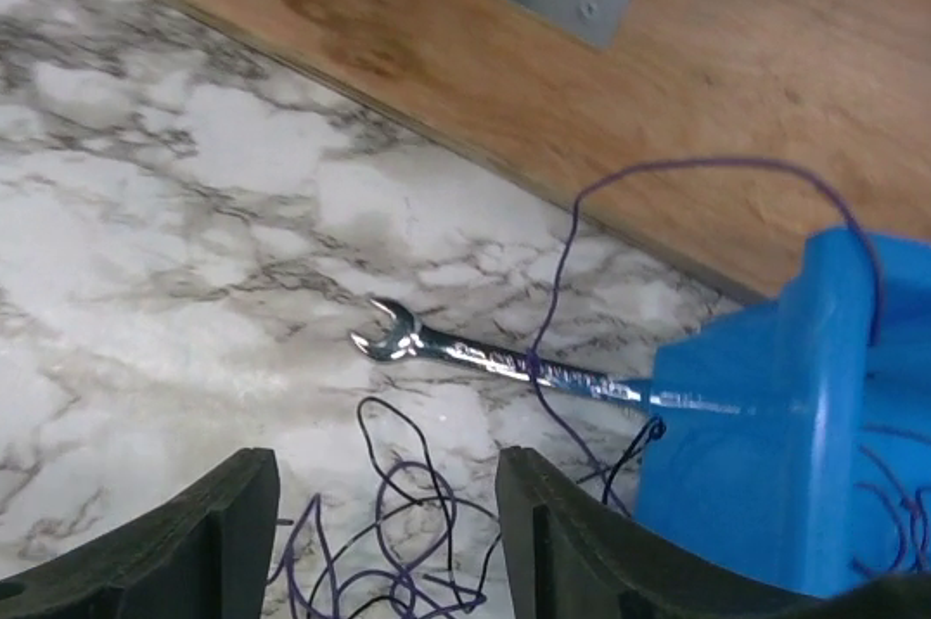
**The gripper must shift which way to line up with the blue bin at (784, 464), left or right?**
Right.

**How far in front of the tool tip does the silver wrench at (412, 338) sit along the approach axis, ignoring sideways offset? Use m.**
0.098m.

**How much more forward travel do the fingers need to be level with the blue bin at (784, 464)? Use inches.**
0.2in.

